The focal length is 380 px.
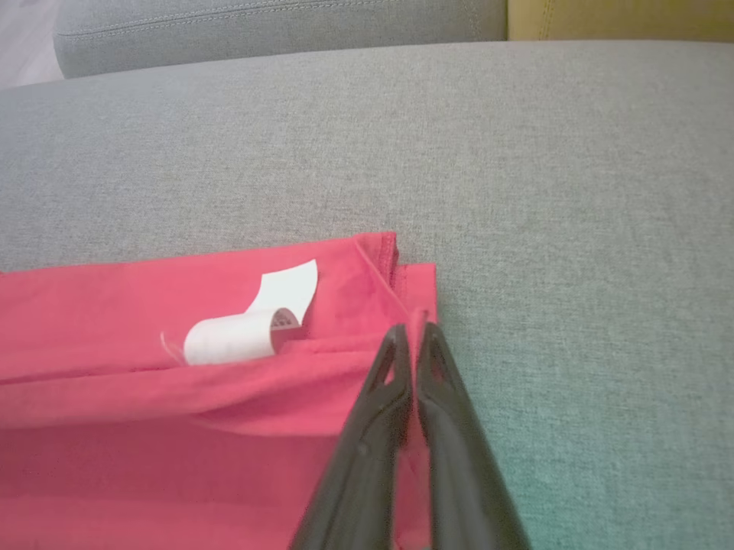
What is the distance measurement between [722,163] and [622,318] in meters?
0.12

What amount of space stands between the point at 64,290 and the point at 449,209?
0.18m

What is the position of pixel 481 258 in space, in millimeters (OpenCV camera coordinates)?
(53, -8, 172)

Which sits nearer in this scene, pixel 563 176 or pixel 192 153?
pixel 563 176

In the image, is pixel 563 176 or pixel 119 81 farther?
pixel 119 81

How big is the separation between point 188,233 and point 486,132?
0.17m

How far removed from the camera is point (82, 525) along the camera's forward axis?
13.8 centimetres

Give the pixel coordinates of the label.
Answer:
(247, 324)

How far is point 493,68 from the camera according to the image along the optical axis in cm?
25.2

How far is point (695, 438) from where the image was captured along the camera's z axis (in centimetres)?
12.2

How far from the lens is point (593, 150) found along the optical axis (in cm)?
19.5

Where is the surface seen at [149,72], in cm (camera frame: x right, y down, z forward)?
(-17.5, -16.4, 33.3)

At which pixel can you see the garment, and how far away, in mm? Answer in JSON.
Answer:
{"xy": [110, 343], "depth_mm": 151}

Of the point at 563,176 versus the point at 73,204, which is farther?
the point at 73,204

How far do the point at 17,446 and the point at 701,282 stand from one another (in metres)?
0.29

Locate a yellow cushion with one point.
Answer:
(683, 19)

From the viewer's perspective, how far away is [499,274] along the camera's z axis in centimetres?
16.7

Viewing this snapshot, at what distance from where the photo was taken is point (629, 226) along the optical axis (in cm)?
16.8

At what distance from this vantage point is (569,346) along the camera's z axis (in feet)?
0.48

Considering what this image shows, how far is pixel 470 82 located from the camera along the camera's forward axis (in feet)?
0.80
